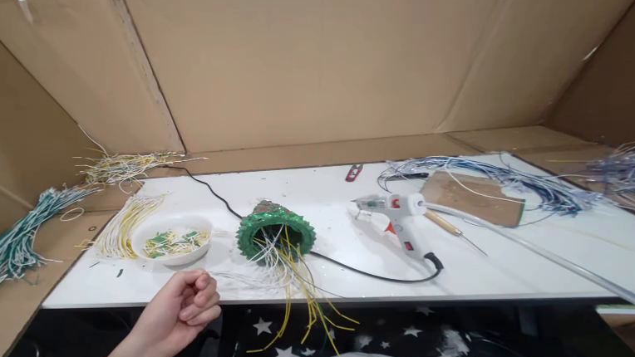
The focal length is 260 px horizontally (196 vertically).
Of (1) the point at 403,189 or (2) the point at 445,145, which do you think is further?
(2) the point at 445,145

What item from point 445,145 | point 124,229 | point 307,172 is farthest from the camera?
point 445,145

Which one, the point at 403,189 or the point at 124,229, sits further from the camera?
the point at 403,189

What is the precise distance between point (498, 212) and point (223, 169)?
1.780 ft

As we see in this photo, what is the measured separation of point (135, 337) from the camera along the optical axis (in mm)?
182

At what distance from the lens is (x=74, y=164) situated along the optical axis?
0.55 metres

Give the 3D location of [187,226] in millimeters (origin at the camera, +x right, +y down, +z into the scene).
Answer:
(-206, 99, 374)

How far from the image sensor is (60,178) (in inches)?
19.47

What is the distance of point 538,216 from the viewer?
1.533 ft

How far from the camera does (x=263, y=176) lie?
605 mm

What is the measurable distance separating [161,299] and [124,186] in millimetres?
451

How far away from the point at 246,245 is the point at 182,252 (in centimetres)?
9.8

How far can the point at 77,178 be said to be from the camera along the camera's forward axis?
0.53 metres

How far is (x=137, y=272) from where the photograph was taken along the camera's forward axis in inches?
11.89

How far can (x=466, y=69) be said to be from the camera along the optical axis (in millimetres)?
743

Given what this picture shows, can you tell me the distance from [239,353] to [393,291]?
294mm

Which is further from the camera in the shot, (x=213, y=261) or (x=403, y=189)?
(x=403, y=189)

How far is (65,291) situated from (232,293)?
0.24m

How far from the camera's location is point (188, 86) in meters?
0.62

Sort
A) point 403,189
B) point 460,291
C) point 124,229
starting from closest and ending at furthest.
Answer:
point 460,291 < point 124,229 < point 403,189

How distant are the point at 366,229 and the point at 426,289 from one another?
136mm

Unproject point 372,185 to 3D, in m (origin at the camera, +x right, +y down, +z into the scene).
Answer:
(0.103, 0.022, 0.559)

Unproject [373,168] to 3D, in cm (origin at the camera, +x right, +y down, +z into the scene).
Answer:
(11.4, -2.6, 63.4)
